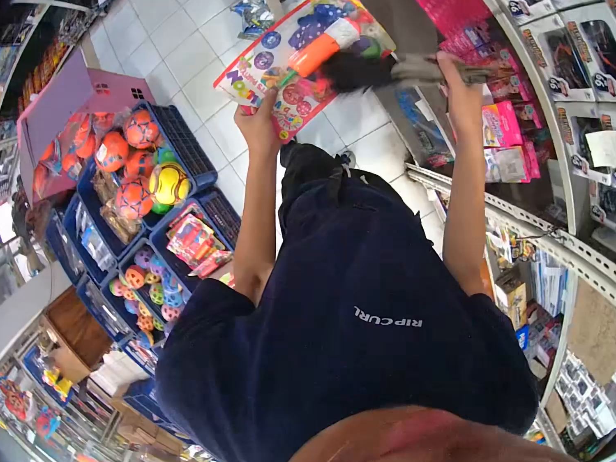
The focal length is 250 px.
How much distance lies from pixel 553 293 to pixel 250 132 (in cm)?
116.7

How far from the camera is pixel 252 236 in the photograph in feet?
1.341

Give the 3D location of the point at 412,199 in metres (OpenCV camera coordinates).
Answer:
(0.578, -0.178, 1.318)

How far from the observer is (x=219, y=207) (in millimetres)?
1310

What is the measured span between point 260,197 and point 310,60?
241 millimetres

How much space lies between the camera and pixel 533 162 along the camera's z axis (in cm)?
44.5

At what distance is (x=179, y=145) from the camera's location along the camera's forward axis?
1115mm

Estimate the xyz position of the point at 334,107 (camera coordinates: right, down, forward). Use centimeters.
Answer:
(13.6, -66.0, 123.0)

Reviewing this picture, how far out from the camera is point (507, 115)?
407 mm

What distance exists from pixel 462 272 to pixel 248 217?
349 mm

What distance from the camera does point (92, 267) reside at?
1361 mm

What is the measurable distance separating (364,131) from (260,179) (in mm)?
1031

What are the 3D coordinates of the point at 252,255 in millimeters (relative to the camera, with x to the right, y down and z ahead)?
(-92, 40, 407)

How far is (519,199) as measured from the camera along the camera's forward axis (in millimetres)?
663

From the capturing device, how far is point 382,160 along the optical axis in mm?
1333

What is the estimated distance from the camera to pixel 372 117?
1240mm

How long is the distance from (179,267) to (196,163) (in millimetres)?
608
